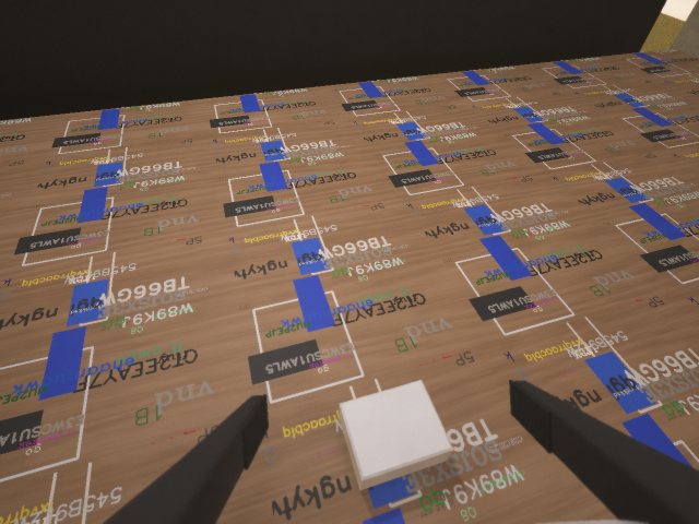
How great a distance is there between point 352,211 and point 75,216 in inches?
9.20

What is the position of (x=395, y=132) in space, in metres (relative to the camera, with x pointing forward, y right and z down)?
(0.438, 0.052, -0.146)

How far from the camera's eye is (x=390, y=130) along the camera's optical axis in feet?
1.45

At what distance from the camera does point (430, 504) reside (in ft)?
0.63

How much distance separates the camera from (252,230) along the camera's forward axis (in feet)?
1.06

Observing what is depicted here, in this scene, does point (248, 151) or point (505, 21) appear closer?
point (248, 151)

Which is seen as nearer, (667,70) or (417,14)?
(417,14)

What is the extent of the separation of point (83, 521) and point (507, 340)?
253mm

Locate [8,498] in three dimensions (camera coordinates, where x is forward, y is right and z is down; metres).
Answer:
(0.189, -0.166, 0.115)

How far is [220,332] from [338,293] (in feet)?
0.28

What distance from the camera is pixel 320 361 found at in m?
0.24

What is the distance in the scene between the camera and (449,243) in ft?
1.05

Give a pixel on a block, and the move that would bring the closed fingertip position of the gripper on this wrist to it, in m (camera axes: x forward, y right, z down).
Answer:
[393,433], offset (0.041, 0.007, 0.030)

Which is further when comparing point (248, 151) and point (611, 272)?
point (248, 151)

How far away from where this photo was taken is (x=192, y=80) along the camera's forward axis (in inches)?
20.57

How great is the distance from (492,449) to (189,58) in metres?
0.55

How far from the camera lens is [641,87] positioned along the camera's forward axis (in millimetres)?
541

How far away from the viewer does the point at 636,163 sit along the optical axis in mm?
410
